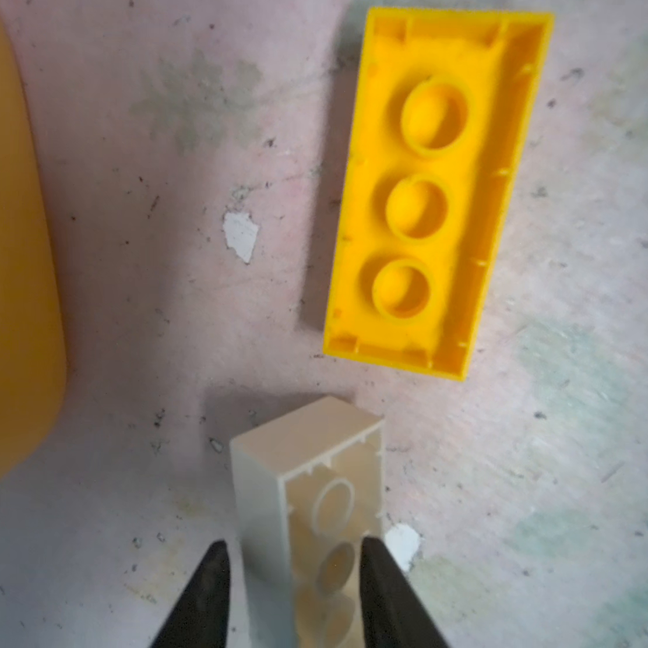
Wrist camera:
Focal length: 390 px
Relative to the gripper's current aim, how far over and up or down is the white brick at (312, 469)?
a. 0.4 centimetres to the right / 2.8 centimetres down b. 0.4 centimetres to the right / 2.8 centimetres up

b

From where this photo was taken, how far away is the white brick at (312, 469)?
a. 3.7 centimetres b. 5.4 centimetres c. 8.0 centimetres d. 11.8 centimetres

c

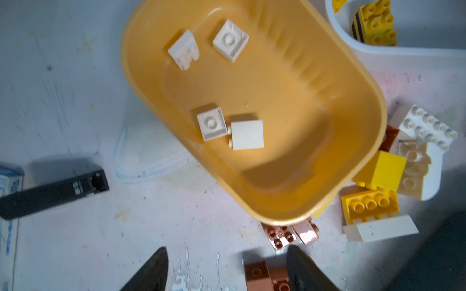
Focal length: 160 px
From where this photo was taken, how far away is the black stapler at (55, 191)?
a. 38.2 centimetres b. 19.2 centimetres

b

